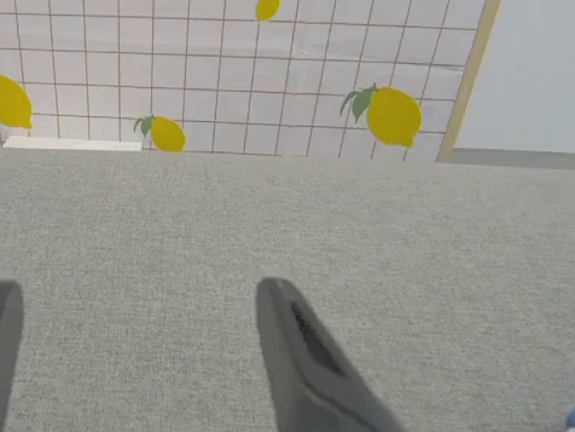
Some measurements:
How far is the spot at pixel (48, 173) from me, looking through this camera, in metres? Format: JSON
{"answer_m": 0.368}

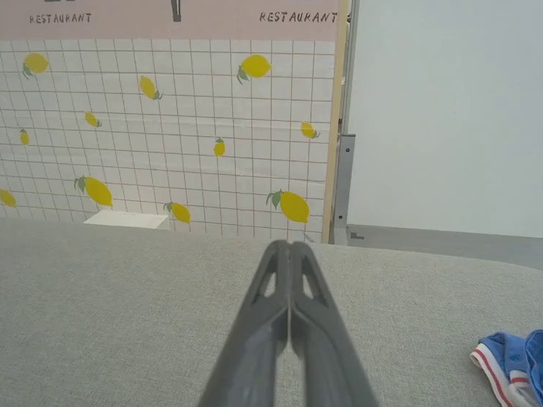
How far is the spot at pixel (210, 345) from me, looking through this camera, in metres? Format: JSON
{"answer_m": 0.297}

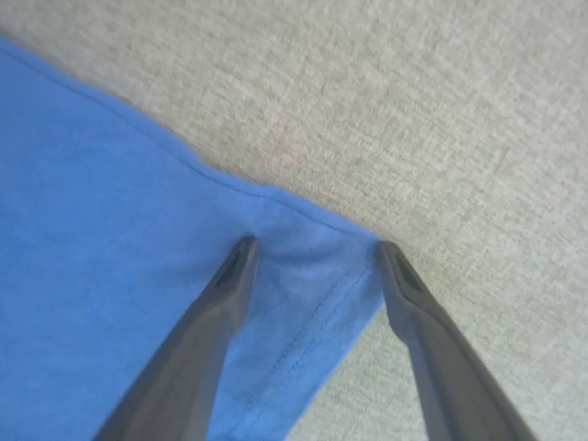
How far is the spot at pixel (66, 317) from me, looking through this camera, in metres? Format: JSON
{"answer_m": 0.097}

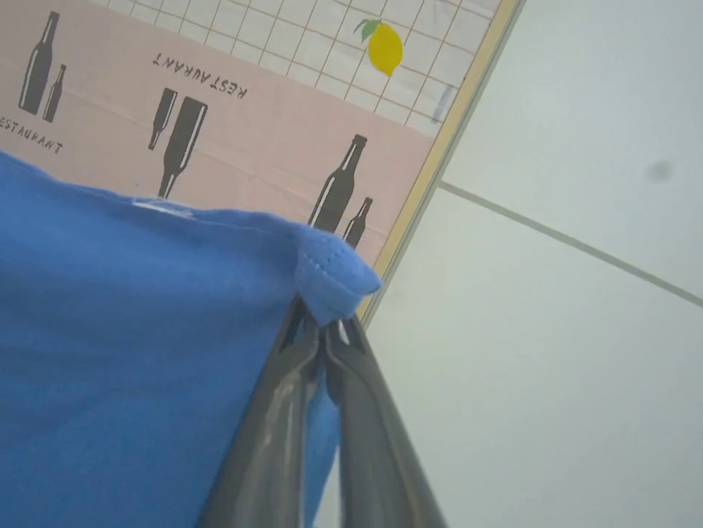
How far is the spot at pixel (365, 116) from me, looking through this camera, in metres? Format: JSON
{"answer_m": 0.568}

